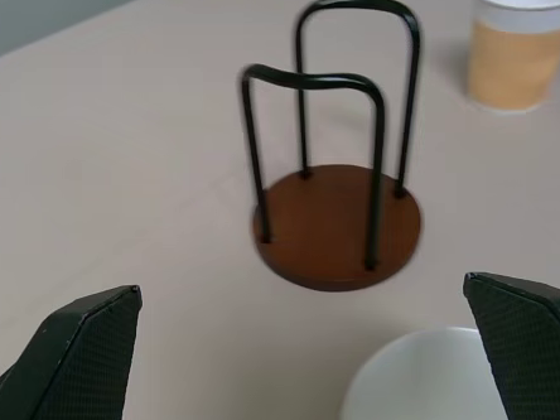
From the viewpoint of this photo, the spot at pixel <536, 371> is 8.1 centimeters away.
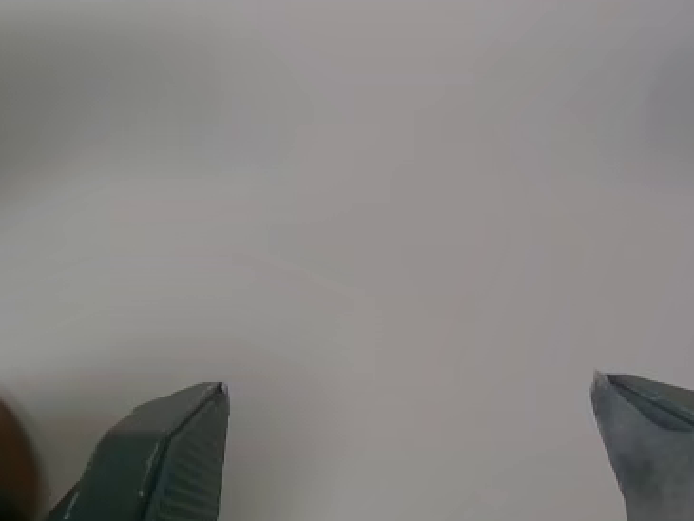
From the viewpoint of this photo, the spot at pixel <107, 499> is 6.6 centimeters away.
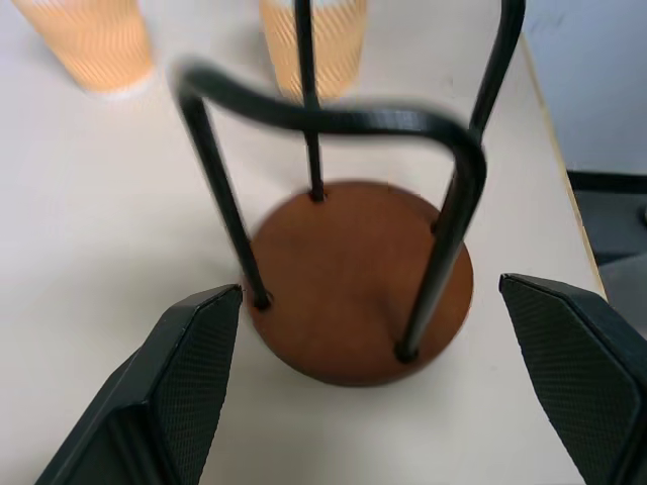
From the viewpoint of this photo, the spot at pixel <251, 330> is 17.9 centimeters away.
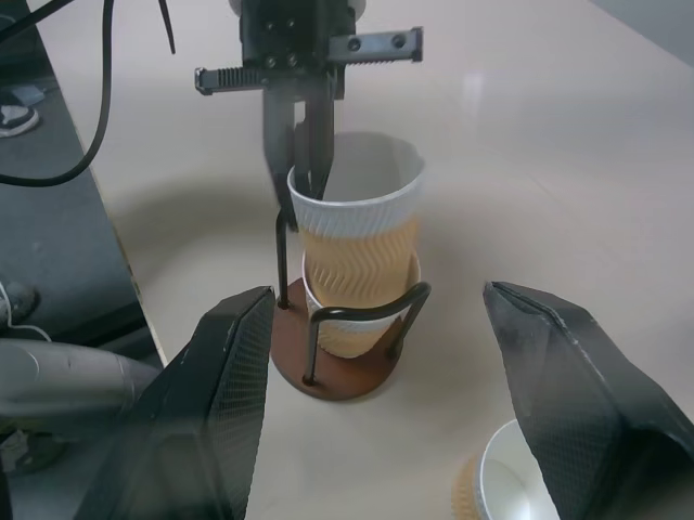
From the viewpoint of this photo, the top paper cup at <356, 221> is 19.0 centimeters away.
